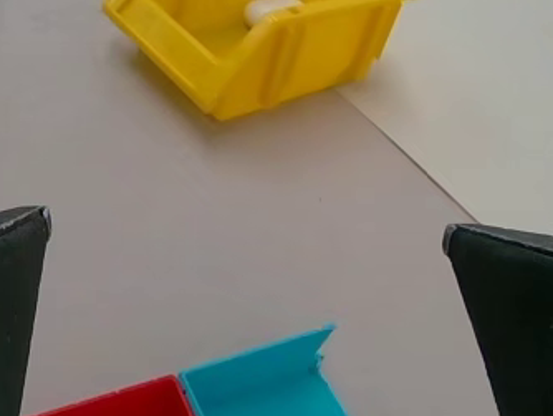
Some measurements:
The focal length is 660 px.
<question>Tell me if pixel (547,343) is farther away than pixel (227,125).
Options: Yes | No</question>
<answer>No</answer>
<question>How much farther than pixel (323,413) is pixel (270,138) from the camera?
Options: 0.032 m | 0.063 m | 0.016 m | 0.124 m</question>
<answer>0.124 m</answer>
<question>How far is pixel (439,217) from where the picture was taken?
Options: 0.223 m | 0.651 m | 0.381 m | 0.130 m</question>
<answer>0.381 m</answer>
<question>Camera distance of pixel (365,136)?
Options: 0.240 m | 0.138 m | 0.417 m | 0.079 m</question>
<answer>0.417 m</answer>
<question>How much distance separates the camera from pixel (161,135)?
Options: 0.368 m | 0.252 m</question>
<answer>0.368 m</answer>
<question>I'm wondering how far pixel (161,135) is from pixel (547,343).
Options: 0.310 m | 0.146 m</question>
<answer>0.310 m</answer>
